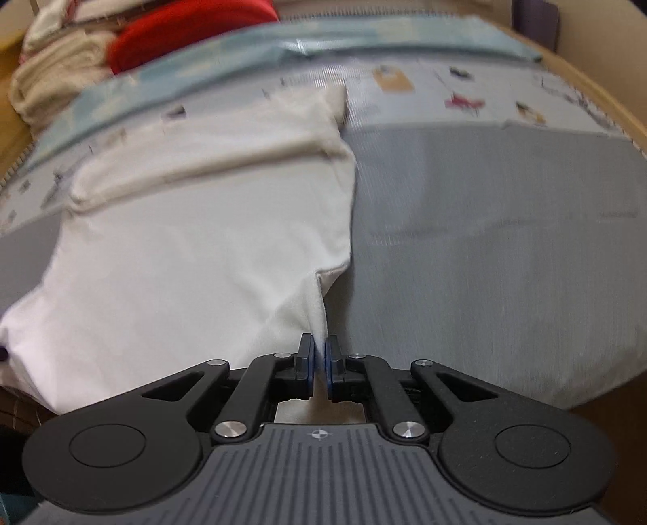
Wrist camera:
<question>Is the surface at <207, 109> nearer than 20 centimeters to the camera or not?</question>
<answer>nope</answer>
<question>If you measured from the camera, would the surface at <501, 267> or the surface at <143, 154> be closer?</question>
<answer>the surface at <501, 267></answer>
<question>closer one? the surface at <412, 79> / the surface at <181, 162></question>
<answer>the surface at <181, 162></answer>
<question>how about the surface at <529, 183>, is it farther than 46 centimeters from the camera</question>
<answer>nope</answer>
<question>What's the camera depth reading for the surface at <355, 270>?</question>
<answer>around 26.6 centimeters</answer>
